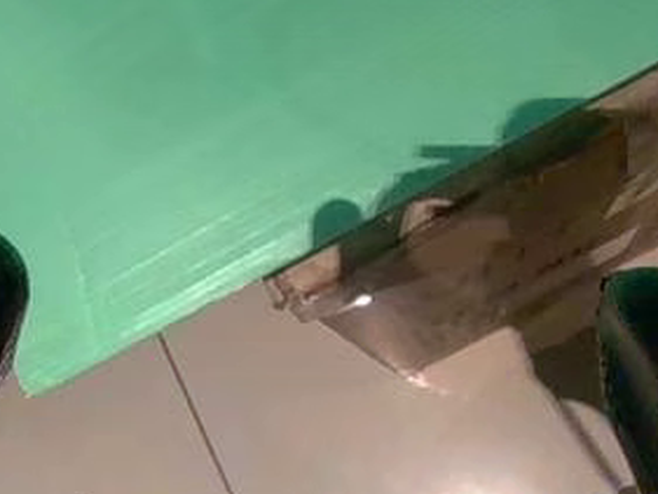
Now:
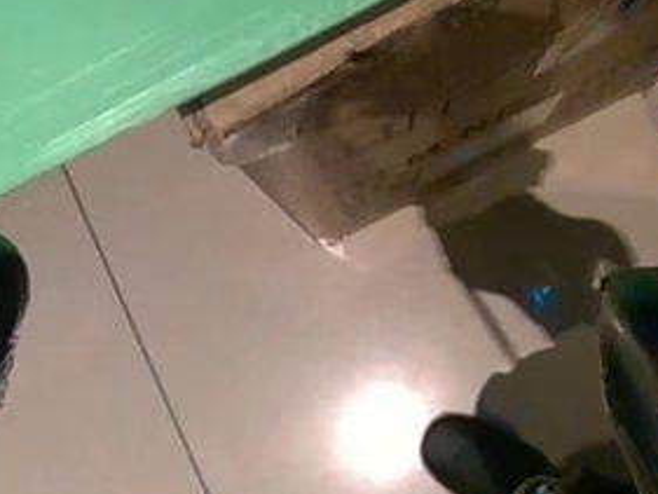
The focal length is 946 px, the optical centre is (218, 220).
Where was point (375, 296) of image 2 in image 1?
[460, 427]
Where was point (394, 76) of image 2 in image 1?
[467, 233]
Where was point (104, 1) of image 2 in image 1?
[190, 180]
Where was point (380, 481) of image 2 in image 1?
out of view
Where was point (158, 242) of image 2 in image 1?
[239, 374]
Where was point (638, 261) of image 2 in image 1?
out of view
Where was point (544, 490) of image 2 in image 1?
out of view
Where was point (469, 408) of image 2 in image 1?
out of view
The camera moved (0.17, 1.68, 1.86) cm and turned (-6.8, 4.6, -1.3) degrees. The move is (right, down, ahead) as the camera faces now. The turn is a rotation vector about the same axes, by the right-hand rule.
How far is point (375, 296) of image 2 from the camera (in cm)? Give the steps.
Match in image 1: (460, 427)
Lens distortion: small
Without the rotation = (460, 427) rotated by (6.8, -4.6, 1.3) degrees = (373, 314)
Parallax in y = 314 - 296 = 18 px
Pixels from centre = 314 - 220 = 94 px
Depth = (focal length * move down - pixels from centre * move ahead) / parallax = (946 * 1.68 - 94 * 1.86) / 18 = (1589.28 - 174.84) / 18 = 1414.44 / 18 = 78.6 cm
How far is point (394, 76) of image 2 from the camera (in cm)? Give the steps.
Match in image 1: (467, 233)
Lens distortion: small
Without the rotation = (467, 233) rotated by (6.8, -4.6, 1.3) degrees = (389, 126)
Parallax in y = 126 - 76 = 50 px
Pixels from centre = 126 - 220 = -94 px
Depth = (focal length * move down - pixels from centre * move ahead) / parallax = (946 * 1.68 - (-94) * 1.86) / 50 = (1589.28 - (-174.84)) / 50 = 1764.12 / 50 = 35.3 cm
